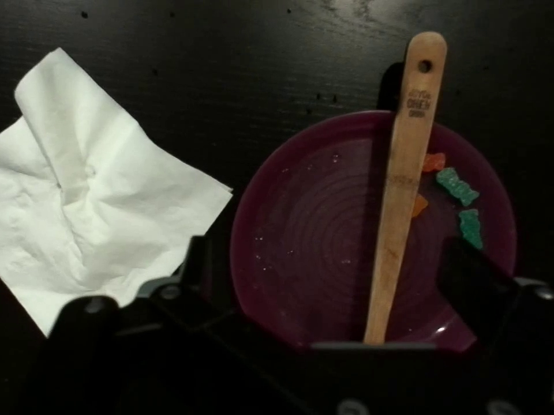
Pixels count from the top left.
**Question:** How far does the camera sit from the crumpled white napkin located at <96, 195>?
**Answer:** 11.1 inches

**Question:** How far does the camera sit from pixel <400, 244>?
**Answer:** 10.8 inches

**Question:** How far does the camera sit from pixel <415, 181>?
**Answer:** 10.5 inches

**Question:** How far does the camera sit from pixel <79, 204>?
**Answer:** 11.1 inches

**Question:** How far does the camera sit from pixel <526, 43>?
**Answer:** 11.3 inches

